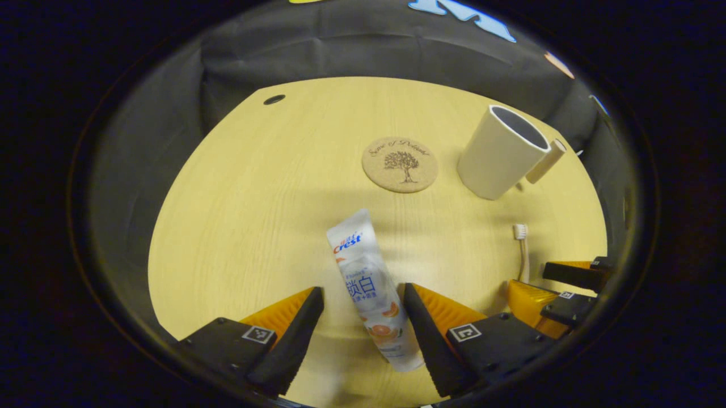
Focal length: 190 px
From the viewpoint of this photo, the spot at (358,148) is twenty-two centimetres away.
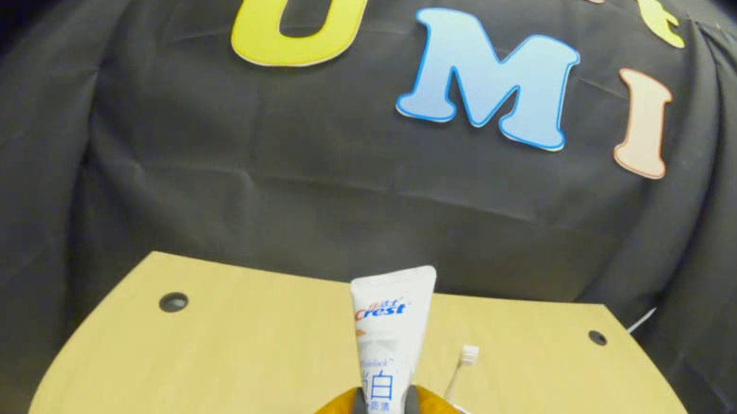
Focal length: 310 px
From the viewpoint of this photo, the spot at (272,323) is forty-four centimetres away.
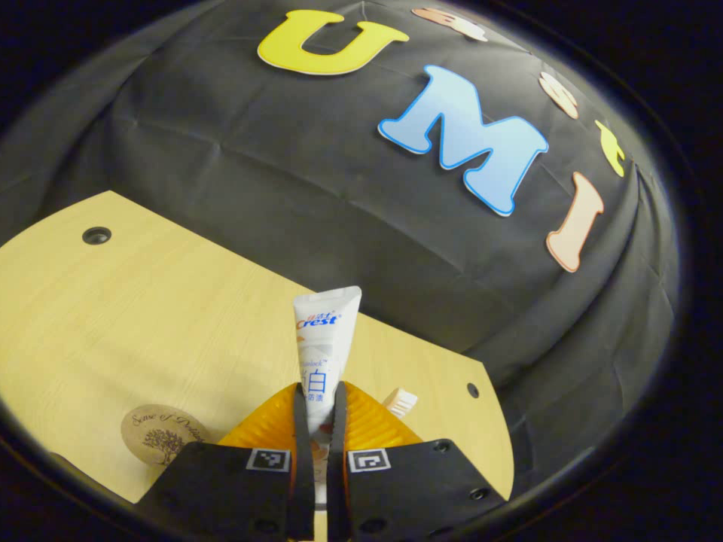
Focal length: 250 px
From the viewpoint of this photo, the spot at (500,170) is forty-five centimetres away.
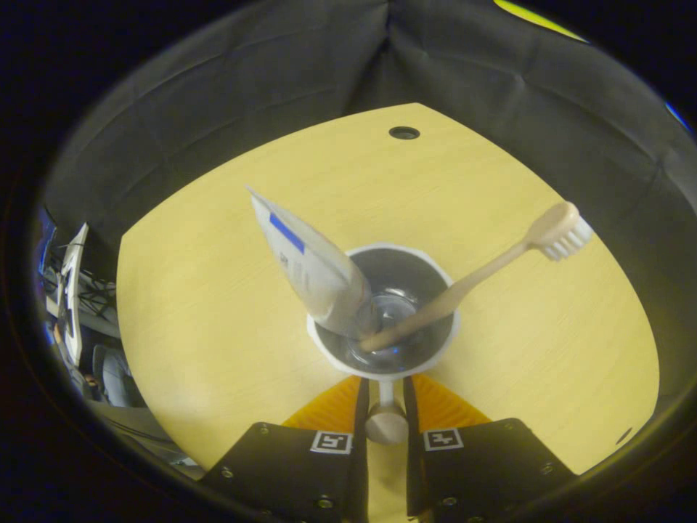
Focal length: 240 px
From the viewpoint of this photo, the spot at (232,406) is twenty centimetres away.
